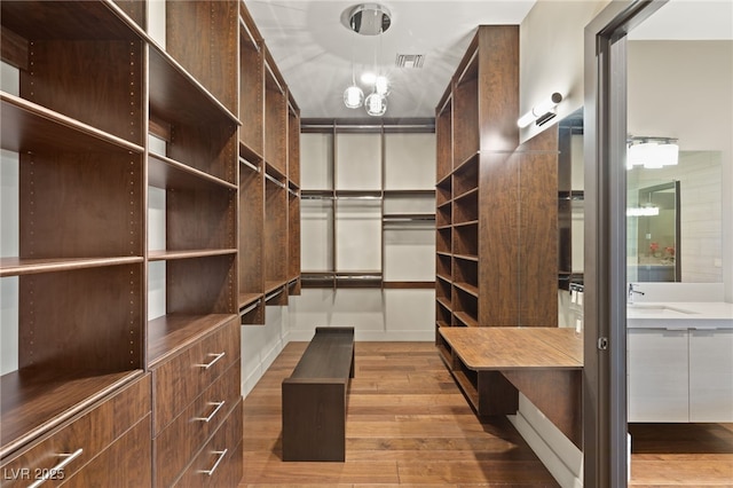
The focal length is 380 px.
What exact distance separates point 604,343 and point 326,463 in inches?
67.3

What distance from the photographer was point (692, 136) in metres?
2.17

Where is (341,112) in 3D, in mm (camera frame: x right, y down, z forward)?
(-316, -1682, 4926)

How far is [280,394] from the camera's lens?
3.40 meters

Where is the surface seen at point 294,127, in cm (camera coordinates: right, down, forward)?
(-86, -139, 459)

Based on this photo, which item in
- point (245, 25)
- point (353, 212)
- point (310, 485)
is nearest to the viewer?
point (310, 485)

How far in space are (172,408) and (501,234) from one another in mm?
2399

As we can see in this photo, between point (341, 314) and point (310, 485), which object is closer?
point (310, 485)

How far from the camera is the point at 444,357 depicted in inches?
164

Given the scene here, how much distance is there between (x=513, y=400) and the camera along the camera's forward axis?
9.42 feet

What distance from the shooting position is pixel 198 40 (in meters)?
2.22

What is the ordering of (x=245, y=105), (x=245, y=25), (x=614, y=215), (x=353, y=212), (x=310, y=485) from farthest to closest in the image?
1. (x=353, y=212)
2. (x=245, y=105)
3. (x=245, y=25)
4. (x=310, y=485)
5. (x=614, y=215)

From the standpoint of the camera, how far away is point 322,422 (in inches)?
93.3

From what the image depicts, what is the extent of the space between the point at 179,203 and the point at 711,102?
3.03m

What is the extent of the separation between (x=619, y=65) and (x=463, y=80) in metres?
2.05

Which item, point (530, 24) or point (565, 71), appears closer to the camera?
point (565, 71)

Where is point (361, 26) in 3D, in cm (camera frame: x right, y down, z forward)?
(-4, -161, 285)

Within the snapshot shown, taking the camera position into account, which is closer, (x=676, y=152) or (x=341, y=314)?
(x=676, y=152)

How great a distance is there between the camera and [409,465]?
2.33m

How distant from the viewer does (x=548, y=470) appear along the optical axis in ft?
7.39

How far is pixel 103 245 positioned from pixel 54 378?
43cm

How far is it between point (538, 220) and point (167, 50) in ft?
8.25

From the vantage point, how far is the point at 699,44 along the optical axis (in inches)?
83.0
